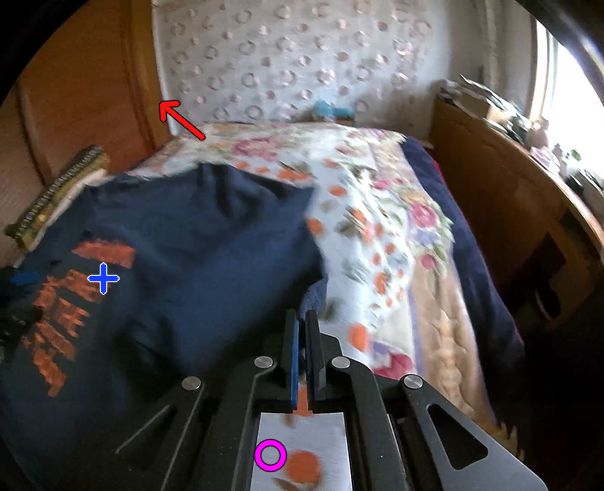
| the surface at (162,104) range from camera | 62.0 in |
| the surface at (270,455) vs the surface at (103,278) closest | the surface at (270,455) |
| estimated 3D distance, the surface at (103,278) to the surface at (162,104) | 88.8 in |
